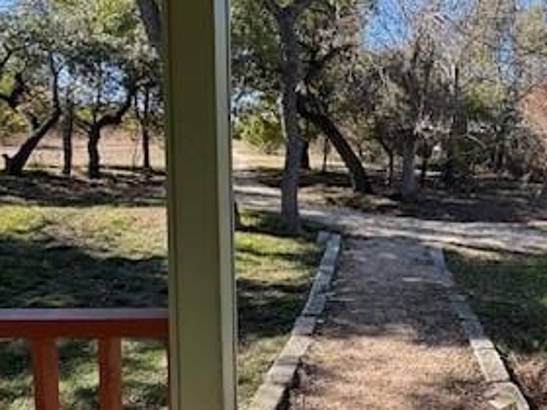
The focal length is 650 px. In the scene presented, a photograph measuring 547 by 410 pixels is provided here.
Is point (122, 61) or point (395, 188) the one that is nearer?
point (122, 61)

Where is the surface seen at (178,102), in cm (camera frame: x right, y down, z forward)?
(-26, -30, 198)

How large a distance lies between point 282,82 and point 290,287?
2.57 metres

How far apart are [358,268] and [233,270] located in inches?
199

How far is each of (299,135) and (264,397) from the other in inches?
189

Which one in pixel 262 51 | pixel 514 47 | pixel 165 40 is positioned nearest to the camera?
pixel 165 40

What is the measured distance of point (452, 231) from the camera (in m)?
8.01

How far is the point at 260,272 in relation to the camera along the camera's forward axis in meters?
6.95

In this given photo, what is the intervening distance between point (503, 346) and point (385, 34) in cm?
412

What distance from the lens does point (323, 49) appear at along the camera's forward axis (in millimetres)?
7856

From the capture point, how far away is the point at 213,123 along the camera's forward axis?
77.8 inches

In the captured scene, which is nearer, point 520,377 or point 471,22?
point 520,377

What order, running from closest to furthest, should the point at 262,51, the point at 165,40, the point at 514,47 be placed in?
the point at 165,40, the point at 514,47, the point at 262,51

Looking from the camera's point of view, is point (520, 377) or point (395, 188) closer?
point (520, 377)

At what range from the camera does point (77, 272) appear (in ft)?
22.7

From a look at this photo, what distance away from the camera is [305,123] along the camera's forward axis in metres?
8.49

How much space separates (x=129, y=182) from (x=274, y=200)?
2.13m

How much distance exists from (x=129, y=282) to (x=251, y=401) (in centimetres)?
307

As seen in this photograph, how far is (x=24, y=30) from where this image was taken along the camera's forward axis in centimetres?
740

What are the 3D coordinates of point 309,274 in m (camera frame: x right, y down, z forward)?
(0.40, 0.72, 6.84)

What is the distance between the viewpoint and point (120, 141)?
7.43m

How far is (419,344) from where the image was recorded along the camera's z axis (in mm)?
4952

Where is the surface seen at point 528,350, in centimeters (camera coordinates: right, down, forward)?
(191, 110, 466)
